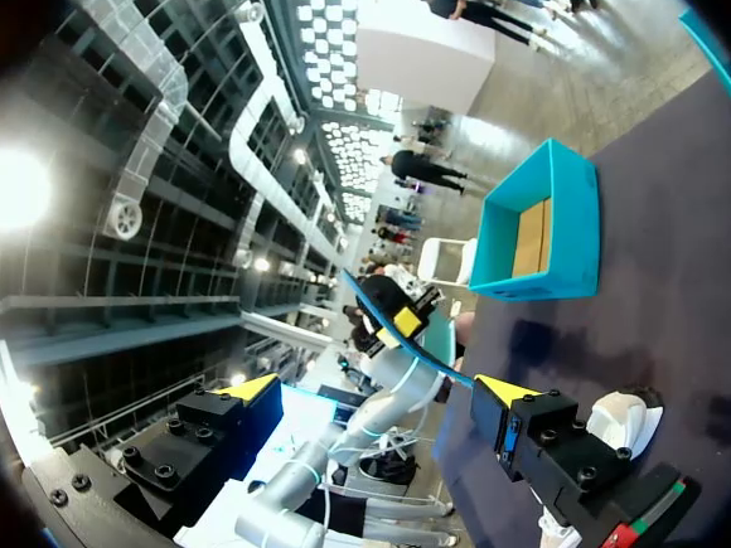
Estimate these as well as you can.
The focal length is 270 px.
- i need the depth for the surface at [436, 415]
(Unit: m)
- about 3.0 m
- Distance, the surface at [197, 360] to the surface at [156, 246] (m)?
- about 3.3 m
- Which sits closer to the camera, the surface at [299, 67] or the surface at [342, 481], in this frame?
- the surface at [342, 481]
